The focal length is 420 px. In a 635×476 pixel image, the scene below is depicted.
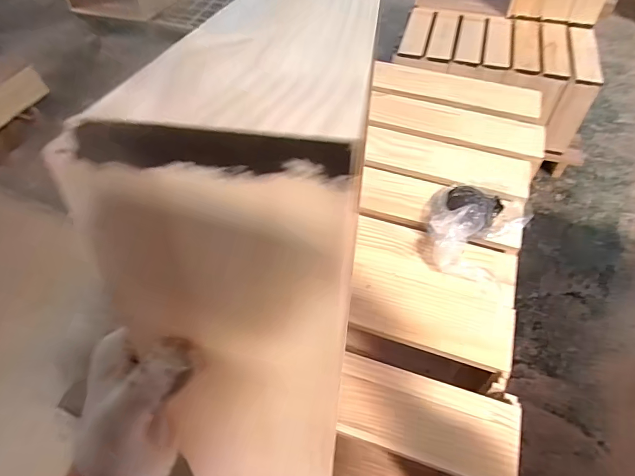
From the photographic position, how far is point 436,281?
624mm

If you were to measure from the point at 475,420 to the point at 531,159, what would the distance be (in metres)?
0.495

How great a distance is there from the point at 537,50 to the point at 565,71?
162 millimetres

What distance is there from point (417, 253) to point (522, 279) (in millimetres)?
1147

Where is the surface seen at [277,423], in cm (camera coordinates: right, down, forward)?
(-2.7, 12.6, 28.5)

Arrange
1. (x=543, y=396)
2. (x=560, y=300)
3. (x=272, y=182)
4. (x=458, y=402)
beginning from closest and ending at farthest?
1. (x=272, y=182)
2. (x=458, y=402)
3. (x=543, y=396)
4. (x=560, y=300)

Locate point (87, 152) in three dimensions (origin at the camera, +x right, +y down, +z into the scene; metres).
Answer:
(-0.083, -0.031, 0.157)

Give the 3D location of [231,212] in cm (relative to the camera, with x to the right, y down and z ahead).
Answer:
(-3.3, -1.0, 16.4)

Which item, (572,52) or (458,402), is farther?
(572,52)

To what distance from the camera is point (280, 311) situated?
20.5 cm

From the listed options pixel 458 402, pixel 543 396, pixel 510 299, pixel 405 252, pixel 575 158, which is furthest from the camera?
pixel 575 158

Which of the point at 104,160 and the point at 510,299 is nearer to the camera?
the point at 104,160

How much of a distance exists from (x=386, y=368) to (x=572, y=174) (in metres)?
1.689

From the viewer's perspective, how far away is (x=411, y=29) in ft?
5.695

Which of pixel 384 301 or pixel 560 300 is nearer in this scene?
pixel 384 301

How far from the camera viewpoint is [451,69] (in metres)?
1.618

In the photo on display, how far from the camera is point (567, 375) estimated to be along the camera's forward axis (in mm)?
1346

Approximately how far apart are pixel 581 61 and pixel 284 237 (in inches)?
73.38

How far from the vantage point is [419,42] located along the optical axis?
1688 mm

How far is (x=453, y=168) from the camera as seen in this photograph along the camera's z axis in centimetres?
73.2

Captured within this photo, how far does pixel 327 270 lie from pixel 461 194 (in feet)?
1.801

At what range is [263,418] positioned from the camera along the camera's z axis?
0.285 metres

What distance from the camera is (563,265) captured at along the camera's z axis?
1.694m
